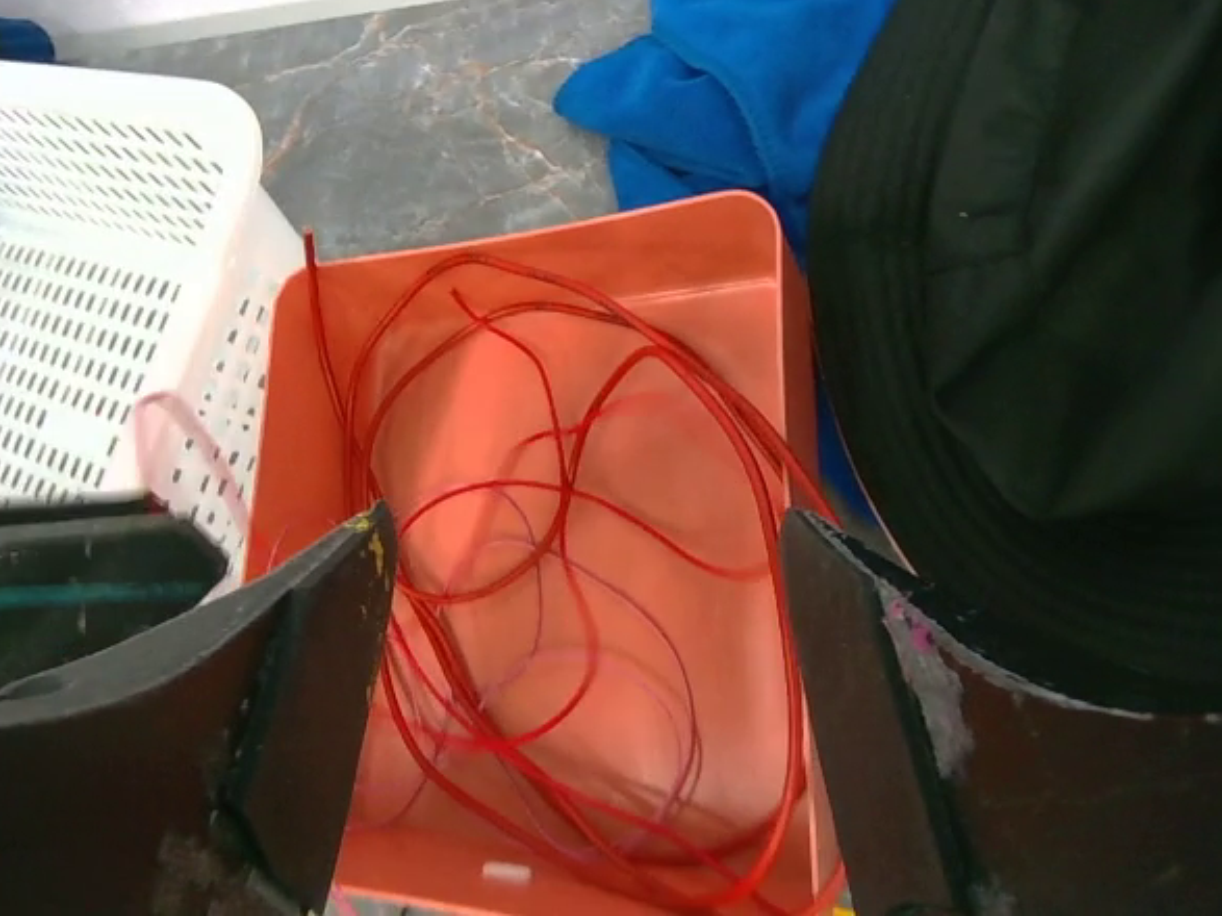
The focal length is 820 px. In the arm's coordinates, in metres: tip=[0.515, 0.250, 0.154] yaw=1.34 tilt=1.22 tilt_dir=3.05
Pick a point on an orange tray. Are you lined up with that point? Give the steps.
Orange tray: at (700, 265)
Spot straight below the gripper: (733, 604)
Offset right in the picture ≈ 0.001 m
Offset up in the picture ≈ 0.108 m
Picture right, in the arm's axes = (cos(yaw), sin(yaw)) = (cos(1.34), sin(1.34)) = (0.229, 0.973)
Picture up, in the arm's axes = (-sin(yaw), cos(yaw)) = (-0.973, 0.229)
Move = offset right × picture right + offset up × picture up = 0.001 × (0.229, 0.973) + 0.108 × (-0.973, 0.229) = (-0.105, 0.026) m
New position = tip + move = (0.515, 0.250) + (-0.105, 0.026) = (0.410, 0.276) m
Distance to move = √((-0.105)² + 0.026²) = 0.108 m
Lined up (within 0.02 m)? 0.108 ≥ 0.02, so no
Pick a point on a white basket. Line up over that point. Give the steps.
White basket: at (117, 255)
Spot straight below the gripper: (733, 604)
Offset right in the picture ≈ -0.306 m
Offset up in the picture ≈ 0.187 m
Picture right, in the arm's axes = (cos(yaw), sin(yaw)) = (cos(1.34), sin(1.34)) = (0.229, 0.973)
Picture up, in the arm's axes = (-sin(yaw), cos(yaw)) = (-0.973, 0.229)
Move = offset right × picture right + offset up × picture up = -0.306 × (0.229, 0.973) + 0.187 × (-0.973, 0.229) = (-0.252, -0.255) m
New position = tip + move = (0.515, 0.250) + (-0.252, -0.255) = (0.263, -0.005) m
Distance to move = √((-0.252)² + (-0.255)²) = 0.359 m
Lined up to begin with (within 0.02 m)? 0.359 ≥ 0.02, so no
